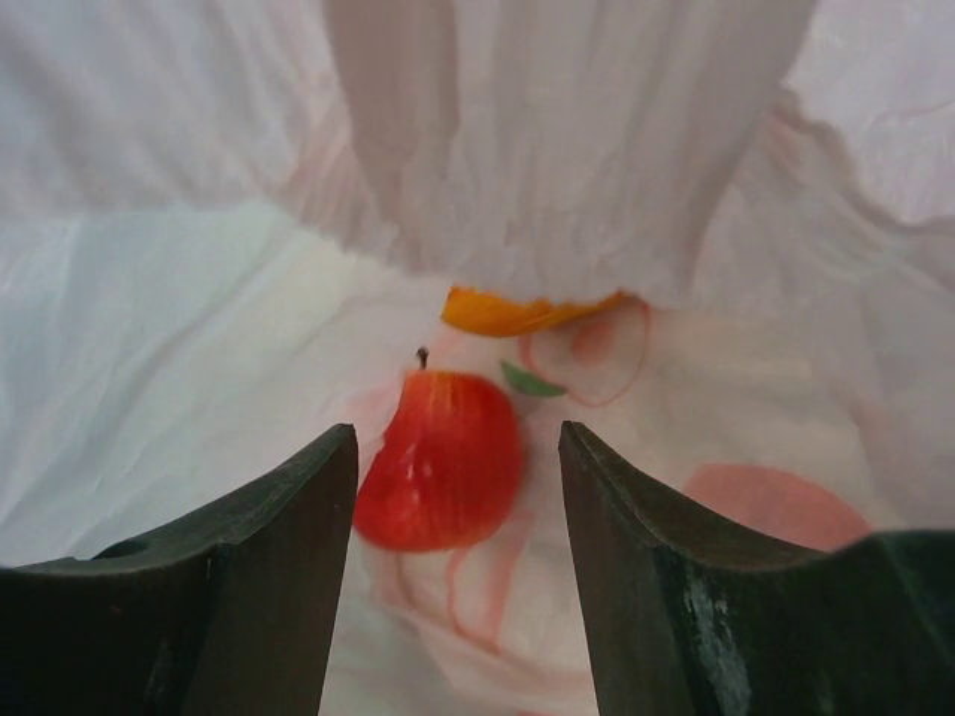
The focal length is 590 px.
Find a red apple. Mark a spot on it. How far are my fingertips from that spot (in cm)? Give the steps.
Where the fingertips would meet: pixel (457, 438), depth ≈ 14.9 cm
Red apple: pixel (440, 460), depth ≈ 21.0 cm
Forward = object depth − fingertip depth = 21.0 − 14.9 = 6.1 cm
Right of the fingertips ≈ -0.8 cm
Down from the fingertips ≈ 1.6 cm
Total distance = √(forward² + right² + down²) = √(6.1² + (-0.8)² + 1.6²) = 6.4 cm
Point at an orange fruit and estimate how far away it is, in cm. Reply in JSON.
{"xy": [523, 311], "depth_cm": 23.6}
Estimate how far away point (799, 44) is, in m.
0.205
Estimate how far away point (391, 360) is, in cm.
31.5
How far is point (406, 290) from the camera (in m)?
0.316
